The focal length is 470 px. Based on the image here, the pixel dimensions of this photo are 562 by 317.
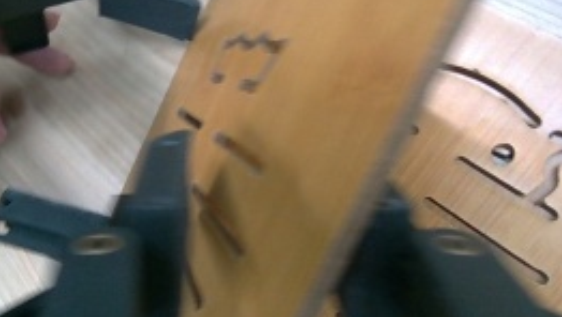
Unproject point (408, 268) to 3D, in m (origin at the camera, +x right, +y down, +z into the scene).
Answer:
(0.019, 0.017, 0.077)

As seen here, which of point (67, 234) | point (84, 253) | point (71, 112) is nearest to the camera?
point (84, 253)

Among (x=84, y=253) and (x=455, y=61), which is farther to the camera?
(x=455, y=61)

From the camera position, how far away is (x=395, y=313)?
83mm

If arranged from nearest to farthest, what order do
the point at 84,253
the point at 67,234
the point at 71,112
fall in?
the point at 84,253 < the point at 67,234 < the point at 71,112

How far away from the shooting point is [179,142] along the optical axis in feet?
0.310

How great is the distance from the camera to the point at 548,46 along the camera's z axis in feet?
0.458

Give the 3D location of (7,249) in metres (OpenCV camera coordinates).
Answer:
(-0.144, 0.049, 0.229)

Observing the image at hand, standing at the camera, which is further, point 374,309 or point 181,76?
point 181,76

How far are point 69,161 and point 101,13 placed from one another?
74 mm

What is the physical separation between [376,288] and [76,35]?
0.198 metres

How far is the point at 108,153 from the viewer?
202mm

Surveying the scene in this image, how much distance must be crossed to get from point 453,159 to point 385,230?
0.246 ft

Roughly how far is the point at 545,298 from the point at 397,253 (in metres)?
0.076

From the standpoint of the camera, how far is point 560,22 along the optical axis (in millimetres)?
147

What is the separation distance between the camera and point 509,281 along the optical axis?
0.068 metres

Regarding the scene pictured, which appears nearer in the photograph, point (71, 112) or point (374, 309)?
point (374, 309)

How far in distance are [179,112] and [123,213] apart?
10.2 cm

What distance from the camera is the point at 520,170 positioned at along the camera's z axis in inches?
5.46

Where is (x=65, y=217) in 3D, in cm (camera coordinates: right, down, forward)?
(-6.4, 1.8, 13.2)

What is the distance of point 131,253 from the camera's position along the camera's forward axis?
6.5 centimetres

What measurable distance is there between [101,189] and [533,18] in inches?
6.76

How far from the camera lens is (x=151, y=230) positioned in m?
0.071
